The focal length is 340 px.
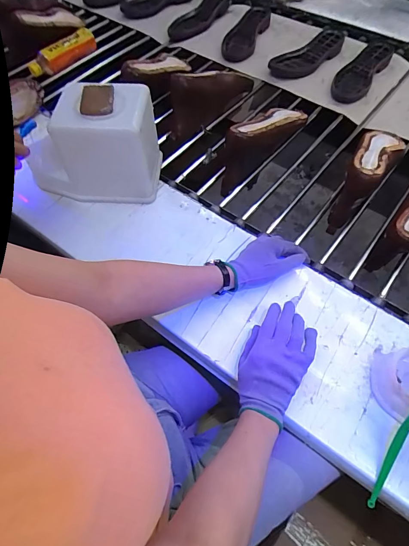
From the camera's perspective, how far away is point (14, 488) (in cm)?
16.2

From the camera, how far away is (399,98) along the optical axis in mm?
923

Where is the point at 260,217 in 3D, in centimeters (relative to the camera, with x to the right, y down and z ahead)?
(14.2, -13.8, 85.6)

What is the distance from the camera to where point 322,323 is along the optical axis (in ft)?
1.776

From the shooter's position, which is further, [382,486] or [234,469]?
[382,486]

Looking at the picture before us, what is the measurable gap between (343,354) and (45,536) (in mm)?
459

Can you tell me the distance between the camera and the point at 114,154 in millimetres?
571

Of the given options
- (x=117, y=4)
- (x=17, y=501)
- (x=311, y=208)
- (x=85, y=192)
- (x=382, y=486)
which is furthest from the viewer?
(x=117, y=4)

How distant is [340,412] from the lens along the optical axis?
18.64 inches

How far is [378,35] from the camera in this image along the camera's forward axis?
1.028 m

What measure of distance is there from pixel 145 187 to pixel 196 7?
910 millimetres

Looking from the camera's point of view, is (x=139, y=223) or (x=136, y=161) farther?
(x=139, y=223)

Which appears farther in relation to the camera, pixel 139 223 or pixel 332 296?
pixel 139 223

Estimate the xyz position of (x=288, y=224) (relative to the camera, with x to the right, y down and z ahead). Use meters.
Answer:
(0.220, -0.126, 0.892)

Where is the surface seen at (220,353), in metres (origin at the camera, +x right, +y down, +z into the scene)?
(0.024, 0.121, 0.515)

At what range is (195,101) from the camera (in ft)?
2.654

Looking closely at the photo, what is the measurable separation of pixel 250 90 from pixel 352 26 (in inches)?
17.94

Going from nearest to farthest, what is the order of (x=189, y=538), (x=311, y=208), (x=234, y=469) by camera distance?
(x=189, y=538) < (x=234, y=469) < (x=311, y=208)

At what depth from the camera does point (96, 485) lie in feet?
0.621

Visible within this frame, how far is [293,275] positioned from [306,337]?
137 mm

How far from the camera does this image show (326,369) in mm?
504

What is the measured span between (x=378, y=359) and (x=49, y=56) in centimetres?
106.1

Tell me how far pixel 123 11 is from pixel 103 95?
2.496ft
